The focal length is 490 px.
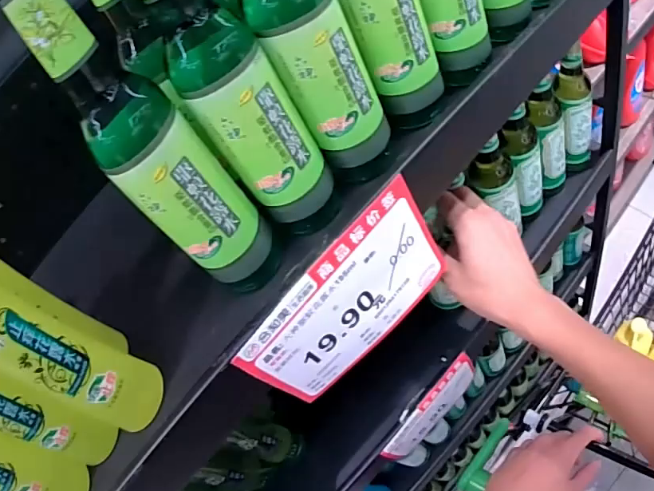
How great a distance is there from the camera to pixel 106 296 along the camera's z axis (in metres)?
0.366

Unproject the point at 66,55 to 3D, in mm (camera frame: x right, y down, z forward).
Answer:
(-114, -77, 176)

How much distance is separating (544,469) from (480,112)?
12.69 inches

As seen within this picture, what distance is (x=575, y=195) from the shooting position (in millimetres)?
562

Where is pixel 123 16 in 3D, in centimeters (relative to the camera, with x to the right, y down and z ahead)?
(-11.4, -11.8, 22.7)

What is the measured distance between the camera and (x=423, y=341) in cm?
57.8

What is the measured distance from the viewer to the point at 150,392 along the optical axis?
0.294 meters

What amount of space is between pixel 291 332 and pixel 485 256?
0.532 feet

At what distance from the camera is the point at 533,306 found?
334 millimetres

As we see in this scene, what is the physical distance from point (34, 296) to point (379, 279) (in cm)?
21.7

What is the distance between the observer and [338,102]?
10.40 inches

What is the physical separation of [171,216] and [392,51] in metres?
0.157

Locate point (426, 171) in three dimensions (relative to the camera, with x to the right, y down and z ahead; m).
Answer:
(0.060, -0.045, 0.293)

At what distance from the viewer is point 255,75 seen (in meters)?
0.226

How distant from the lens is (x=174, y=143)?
0.222m

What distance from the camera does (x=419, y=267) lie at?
331 millimetres
